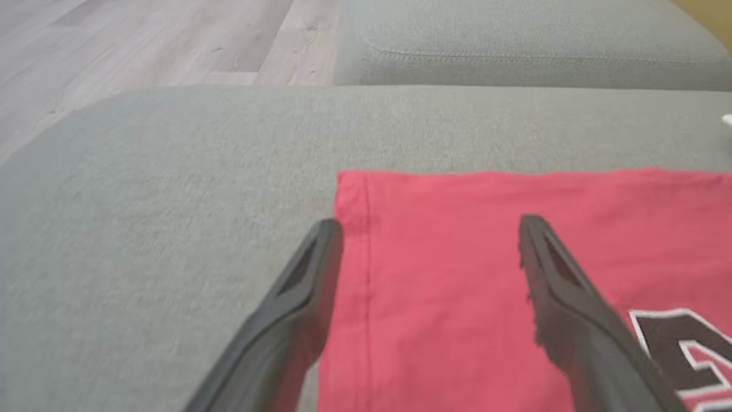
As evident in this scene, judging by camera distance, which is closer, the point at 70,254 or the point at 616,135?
the point at 70,254

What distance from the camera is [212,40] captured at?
4.613 feet

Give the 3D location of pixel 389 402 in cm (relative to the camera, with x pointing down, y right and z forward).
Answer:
(8.0, 1.0, 18.4)

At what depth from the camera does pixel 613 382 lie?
62 mm

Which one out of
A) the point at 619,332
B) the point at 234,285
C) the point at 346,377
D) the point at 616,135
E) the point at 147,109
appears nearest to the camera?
the point at 619,332

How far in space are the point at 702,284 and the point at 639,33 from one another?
0.487 metres

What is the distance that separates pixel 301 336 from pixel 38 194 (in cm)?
30.1

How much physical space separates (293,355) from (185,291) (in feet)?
0.568

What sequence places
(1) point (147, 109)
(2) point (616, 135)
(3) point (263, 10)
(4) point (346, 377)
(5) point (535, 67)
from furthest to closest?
(3) point (263, 10), (5) point (535, 67), (1) point (147, 109), (2) point (616, 135), (4) point (346, 377)

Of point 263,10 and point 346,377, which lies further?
point 263,10

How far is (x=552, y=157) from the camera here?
29.7 centimetres

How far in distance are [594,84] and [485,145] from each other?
0.330 metres

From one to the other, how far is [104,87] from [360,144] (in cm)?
110.6

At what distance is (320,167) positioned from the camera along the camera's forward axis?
11.96 inches

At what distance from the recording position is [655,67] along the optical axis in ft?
1.744

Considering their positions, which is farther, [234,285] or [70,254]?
[70,254]

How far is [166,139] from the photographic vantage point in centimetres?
34.5

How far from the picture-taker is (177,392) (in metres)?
0.196

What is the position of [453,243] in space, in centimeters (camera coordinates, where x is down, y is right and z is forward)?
(2.0, 4.7, 23.7)

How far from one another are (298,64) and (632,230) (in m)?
1.175

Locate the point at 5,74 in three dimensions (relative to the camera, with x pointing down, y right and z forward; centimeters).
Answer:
(-34.4, -94.0, 125.8)

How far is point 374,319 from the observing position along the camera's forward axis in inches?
8.32

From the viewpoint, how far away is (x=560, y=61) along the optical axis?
1.756 feet
